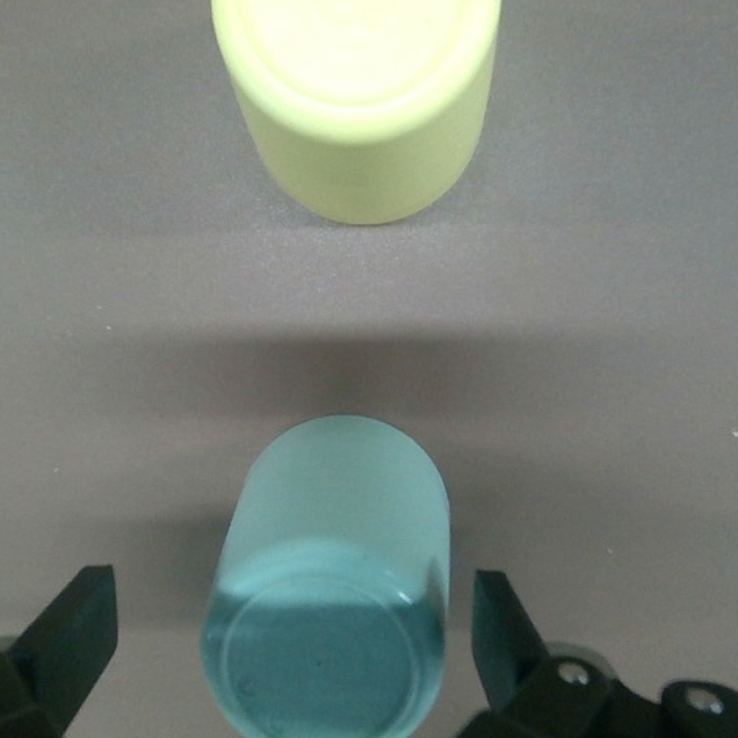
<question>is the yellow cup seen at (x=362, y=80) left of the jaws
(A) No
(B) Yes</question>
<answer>A</answer>
